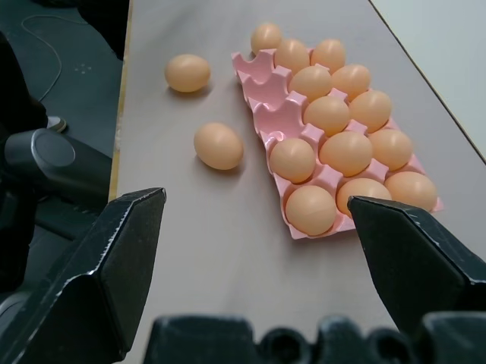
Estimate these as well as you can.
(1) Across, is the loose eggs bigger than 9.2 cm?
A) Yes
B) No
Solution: B) No
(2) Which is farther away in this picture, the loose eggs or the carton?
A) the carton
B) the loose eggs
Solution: A) the carton
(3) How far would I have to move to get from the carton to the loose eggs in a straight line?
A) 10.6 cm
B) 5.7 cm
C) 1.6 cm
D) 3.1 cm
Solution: A) 10.6 cm
